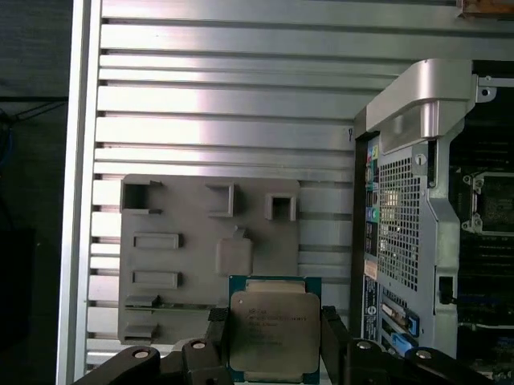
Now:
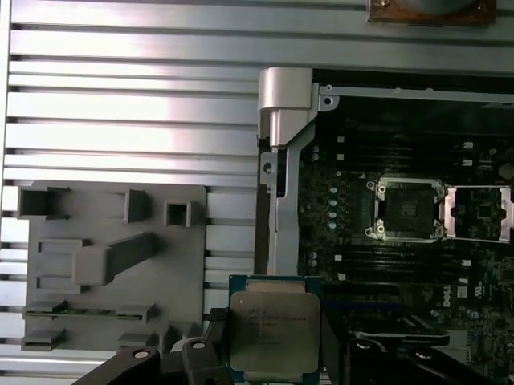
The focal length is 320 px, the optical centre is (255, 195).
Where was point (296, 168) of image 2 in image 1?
[447, 160]
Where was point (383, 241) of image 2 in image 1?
[480, 234]
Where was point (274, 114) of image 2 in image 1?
[427, 105]
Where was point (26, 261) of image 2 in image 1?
[118, 255]
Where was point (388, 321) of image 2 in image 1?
[498, 313]
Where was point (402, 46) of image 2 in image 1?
[493, 41]
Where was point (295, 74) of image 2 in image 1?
[454, 65]
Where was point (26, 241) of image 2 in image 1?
[117, 235]
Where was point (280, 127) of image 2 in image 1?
[439, 118]
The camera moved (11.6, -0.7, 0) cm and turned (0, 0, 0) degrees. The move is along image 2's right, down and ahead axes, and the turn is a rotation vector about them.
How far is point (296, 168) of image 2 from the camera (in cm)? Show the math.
In image 1: (447, 160)
Lens distortion: small
With the camera's turn undone = (447, 160) rotated by (0, 0, 0) degrees = (447, 160)
Shift in x = 447 − 296 = 151 px
Pixels from centre = 447 − 255 = 192 px
Depth = (focal length × move right − pixels from centre × move ahead) ÷ shift = (320 × 11.6 − 192 × 0) ÷ 151 = (3712 − 0) ÷ 151 = 3712 ÷ 151 = 24.6 cm
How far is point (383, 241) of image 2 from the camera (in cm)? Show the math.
In image 1: (480, 234)
Lens distortion: small
With the camera's turn undone = (480, 234) rotated by (0, 0, 0) degrees = (480, 234)
Shift in x = 480 − 383 = 97 px
Pixels from centre = 480 − 255 = 225 px
Depth = (focal length × move right − pixels from centre × move ahead) ÷ shift = (320 × 11.6 − 225 × 0) ÷ 97 = (3712 − 0) ÷ 97 = 3712 ÷ 97 = 38.3 cm
